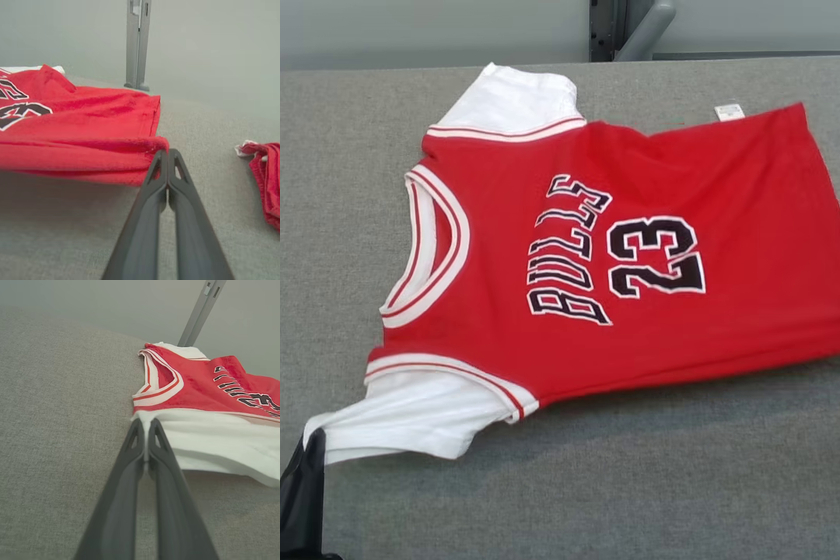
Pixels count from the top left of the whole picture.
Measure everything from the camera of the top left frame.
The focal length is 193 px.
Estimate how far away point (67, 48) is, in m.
0.719
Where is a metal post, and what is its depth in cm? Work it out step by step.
Position in the image: (136, 43)
Endpoints: (126, 45), (147, 45)
Apparent size = 147 - 126 = 21 px
True size: about 7.5 cm
Distance = focal length * true size / apparent size = 193 * 7.5 / 21 = 68.9 cm
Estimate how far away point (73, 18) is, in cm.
65.7
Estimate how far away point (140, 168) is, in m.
0.122
